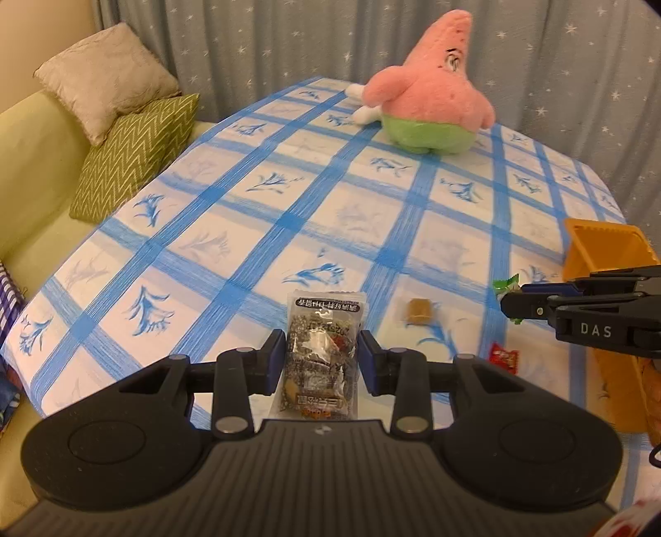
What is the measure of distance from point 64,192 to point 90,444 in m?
1.141

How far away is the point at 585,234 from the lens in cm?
27.2

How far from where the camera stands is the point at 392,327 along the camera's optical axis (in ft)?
0.851

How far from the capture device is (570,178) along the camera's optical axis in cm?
47.4

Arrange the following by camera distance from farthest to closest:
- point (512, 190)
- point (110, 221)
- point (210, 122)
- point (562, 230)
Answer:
point (210, 122) > point (512, 190) > point (562, 230) > point (110, 221)

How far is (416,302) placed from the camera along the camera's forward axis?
26.4 cm

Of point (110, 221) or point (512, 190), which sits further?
point (512, 190)

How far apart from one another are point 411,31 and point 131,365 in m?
0.857

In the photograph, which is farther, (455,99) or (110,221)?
(455,99)

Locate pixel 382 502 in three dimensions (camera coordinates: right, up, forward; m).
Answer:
(0.010, -0.041, 0.040)

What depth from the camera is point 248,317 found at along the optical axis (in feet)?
0.853

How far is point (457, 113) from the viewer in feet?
1.207

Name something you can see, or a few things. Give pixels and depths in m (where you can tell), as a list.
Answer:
- clear printed snack packet (321,351)
- orange tray (603,247)
- blue-checked tablecloth (256,215): 0.346 m
- red-wrapped candy (503,358): 0.219 m

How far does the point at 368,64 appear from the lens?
67.8cm

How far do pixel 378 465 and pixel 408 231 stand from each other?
31.1 centimetres

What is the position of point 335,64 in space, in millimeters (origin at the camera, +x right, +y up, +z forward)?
(36, 531, 710)

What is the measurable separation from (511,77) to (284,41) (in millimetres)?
613

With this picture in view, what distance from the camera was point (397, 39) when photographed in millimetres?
610
